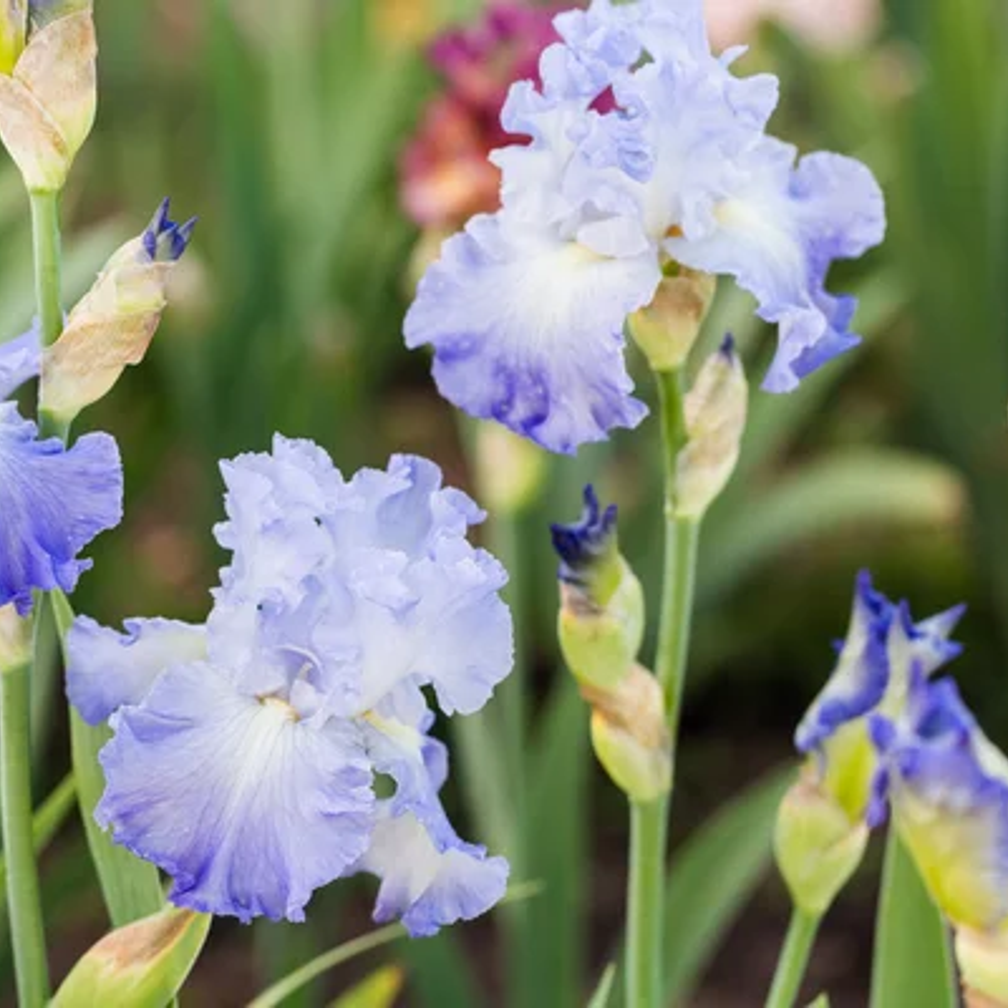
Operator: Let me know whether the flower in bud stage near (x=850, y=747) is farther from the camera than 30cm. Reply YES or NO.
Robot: YES.
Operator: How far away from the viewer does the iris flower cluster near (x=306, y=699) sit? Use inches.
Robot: Roughly 31.6in from the viewpoint.
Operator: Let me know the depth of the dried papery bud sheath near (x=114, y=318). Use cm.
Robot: 81.3cm.
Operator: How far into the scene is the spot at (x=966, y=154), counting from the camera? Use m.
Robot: 2.072m, roughly.
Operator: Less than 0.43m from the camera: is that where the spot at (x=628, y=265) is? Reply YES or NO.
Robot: NO.
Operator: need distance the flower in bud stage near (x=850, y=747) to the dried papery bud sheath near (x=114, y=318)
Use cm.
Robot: It comes to 23.4cm.
